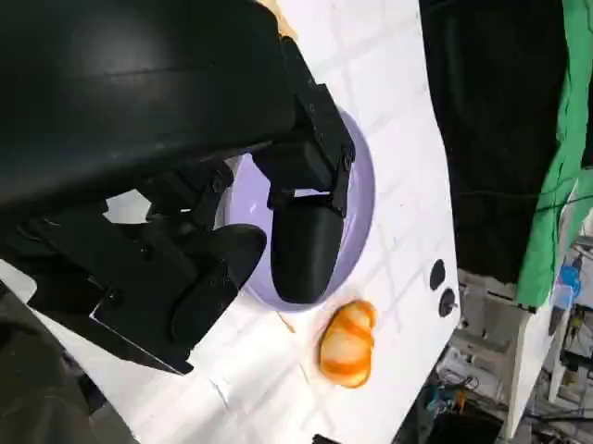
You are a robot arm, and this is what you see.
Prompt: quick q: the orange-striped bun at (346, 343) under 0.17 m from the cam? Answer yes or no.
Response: No

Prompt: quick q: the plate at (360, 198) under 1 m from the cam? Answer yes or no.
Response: Yes

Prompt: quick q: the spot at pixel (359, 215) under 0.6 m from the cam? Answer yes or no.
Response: Yes

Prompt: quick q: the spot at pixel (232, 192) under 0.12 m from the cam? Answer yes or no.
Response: No

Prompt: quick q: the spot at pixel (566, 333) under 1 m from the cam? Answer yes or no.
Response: No

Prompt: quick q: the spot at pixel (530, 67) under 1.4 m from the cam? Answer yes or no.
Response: Yes

